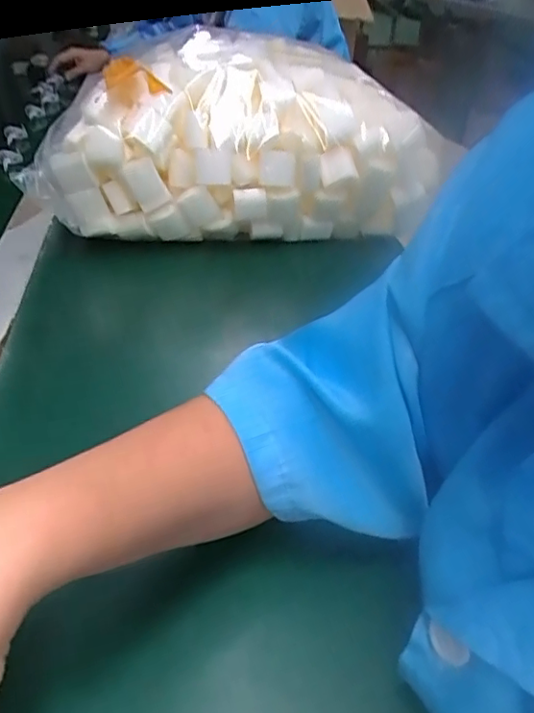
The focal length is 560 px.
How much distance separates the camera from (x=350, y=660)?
1.102 feet

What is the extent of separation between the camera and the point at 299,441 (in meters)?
0.278

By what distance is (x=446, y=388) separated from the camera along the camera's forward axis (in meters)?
0.251

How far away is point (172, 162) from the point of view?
1.756 feet

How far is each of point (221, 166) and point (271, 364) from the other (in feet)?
1.152

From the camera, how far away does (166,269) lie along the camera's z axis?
605 mm

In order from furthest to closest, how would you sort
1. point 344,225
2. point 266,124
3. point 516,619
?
point 344,225, point 266,124, point 516,619

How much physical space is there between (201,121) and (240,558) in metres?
0.400

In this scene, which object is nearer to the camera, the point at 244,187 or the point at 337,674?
the point at 337,674

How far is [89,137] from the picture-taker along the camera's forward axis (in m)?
0.496

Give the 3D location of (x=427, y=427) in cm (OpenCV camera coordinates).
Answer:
(7.6, 3.4, 26.5)

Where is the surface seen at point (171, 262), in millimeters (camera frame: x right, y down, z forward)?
(-104, -102, 606)

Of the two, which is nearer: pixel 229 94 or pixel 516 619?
pixel 516 619

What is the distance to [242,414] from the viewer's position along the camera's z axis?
27.3 cm

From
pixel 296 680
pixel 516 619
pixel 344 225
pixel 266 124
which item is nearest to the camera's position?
pixel 516 619

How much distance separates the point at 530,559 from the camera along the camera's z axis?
8.12 inches

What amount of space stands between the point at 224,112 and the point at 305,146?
8.5cm

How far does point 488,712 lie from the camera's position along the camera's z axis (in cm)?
21.8

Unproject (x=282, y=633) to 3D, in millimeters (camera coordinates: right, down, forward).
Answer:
(9, 164, 330)

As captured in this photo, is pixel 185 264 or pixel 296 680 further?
pixel 185 264

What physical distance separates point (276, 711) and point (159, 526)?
15.4cm

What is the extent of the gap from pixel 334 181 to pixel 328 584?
15.39 inches

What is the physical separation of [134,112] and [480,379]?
430mm
